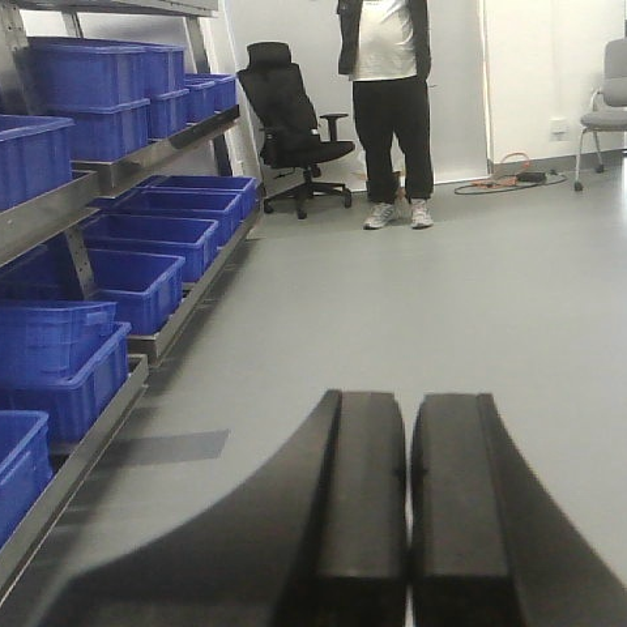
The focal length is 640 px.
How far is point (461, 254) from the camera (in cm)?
303.5
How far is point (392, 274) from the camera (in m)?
2.880
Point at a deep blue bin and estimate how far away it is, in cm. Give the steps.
Location: (38, 340)
Edge pixels: (50, 302), (50, 380)
Size in the image = 380 - 302 = 78 px
True size: about 17.7 cm
Distance from the camera = focal length * true size / size in the image = 640 * 17.7 / 78 = 145.2 cm
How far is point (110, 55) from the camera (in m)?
1.762
